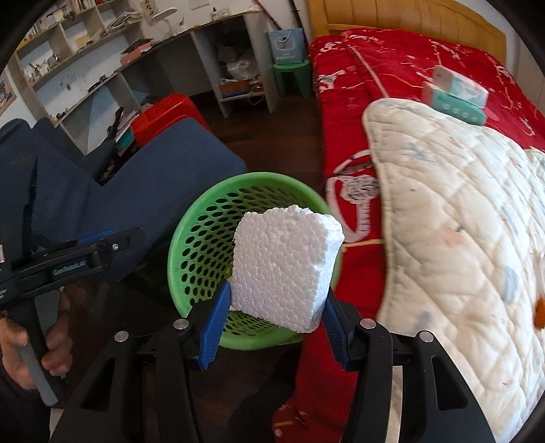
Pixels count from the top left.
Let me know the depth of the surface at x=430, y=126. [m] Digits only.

0.236

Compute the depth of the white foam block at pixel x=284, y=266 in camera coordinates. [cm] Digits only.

10.1

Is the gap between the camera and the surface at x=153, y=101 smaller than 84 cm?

No

